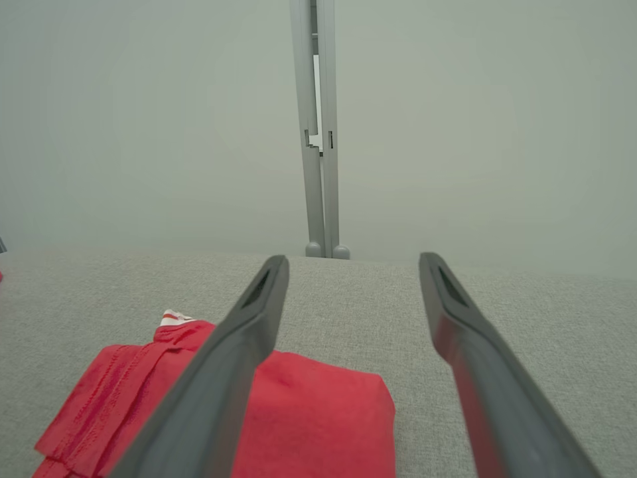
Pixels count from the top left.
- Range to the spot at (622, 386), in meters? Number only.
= 0.24
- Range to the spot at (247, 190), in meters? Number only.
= 0.79
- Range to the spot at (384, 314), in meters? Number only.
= 0.34
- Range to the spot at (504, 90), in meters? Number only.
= 0.58
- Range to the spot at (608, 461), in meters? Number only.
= 0.19
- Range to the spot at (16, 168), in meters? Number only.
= 0.91
